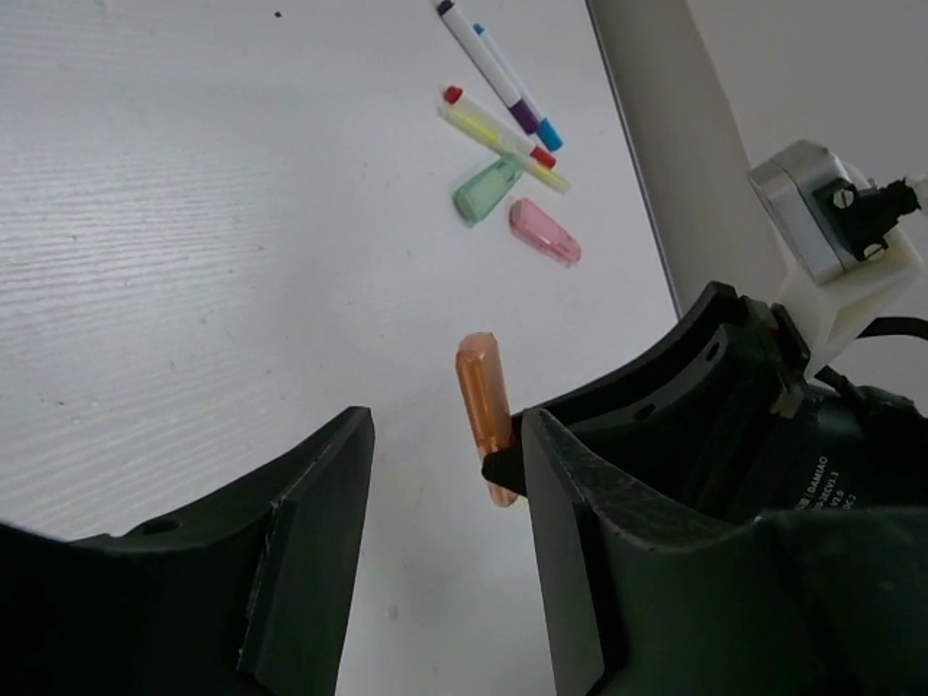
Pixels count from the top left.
(1) If y counts upward from the bottom of the image, does max(y of the purple pen at x=461, y=29, y of the blue cap at x=548, y=137) equal the y of the purple pen at x=461, y=29?
Solution: yes
(2) Suppose the picture is drawn on a screen starting at its top row. Which shows up first, the blue cap at x=548, y=137 or the purple pen at x=461, y=29?
Solution: the purple pen
